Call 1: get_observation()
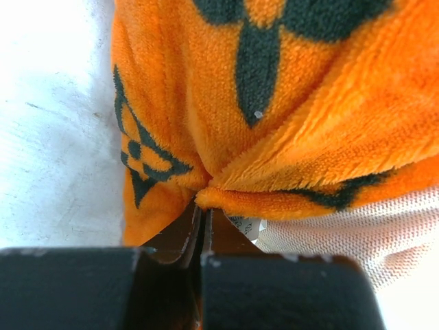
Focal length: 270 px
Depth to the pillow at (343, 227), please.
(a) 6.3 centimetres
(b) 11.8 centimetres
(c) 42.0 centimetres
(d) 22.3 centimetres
(b) 11.8 centimetres
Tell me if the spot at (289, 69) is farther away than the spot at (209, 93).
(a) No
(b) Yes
(a) No
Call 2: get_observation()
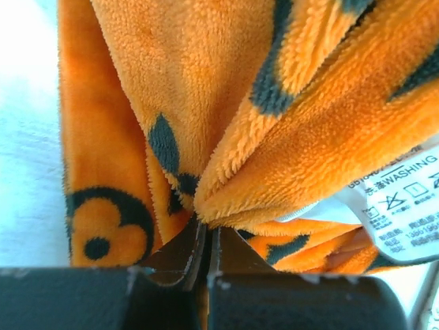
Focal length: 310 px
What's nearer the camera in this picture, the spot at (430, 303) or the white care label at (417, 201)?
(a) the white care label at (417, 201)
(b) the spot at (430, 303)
(a) the white care label at (417, 201)
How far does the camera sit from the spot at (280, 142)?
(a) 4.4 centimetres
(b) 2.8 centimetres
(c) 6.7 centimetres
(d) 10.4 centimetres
(d) 10.4 centimetres
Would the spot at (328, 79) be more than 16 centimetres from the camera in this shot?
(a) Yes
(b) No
(b) No
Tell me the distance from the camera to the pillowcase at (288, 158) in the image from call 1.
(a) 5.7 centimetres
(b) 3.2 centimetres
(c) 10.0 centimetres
(c) 10.0 centimetres
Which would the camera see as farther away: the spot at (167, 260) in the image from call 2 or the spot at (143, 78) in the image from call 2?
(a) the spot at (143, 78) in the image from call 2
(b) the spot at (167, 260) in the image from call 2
(a) the spot at (143, 78) in the image from call 2
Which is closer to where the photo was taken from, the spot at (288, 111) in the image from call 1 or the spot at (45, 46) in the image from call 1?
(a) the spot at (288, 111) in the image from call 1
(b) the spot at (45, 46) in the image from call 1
(a) the spot at (288, 111) in the image from call 1
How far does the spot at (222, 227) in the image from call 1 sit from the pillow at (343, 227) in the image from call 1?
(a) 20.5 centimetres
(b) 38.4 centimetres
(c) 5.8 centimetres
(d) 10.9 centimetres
(c) 5.8 centimetres
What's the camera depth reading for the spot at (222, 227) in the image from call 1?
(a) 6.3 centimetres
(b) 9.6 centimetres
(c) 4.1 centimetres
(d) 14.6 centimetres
(b) 9.6 centimetres
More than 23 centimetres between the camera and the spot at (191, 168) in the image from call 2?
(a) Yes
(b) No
(b) No
